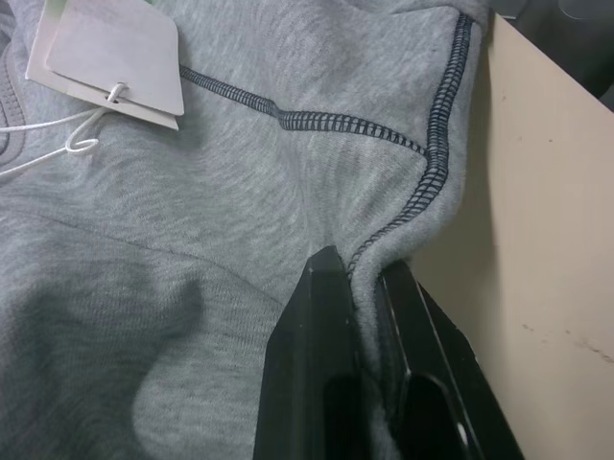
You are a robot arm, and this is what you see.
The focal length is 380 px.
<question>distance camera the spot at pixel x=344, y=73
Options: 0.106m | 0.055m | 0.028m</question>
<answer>0.106m</answer>
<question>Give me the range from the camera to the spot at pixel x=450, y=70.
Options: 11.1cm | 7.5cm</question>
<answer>11.1cm</answer>
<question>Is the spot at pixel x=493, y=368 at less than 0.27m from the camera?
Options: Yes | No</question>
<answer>Yes</answer>
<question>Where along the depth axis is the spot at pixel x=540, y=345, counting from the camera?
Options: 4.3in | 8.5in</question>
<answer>4.3in</answer>
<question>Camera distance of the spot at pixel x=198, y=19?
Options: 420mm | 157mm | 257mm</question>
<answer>157mm</answer>
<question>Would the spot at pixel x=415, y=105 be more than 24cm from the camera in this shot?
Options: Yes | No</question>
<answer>No</answer>
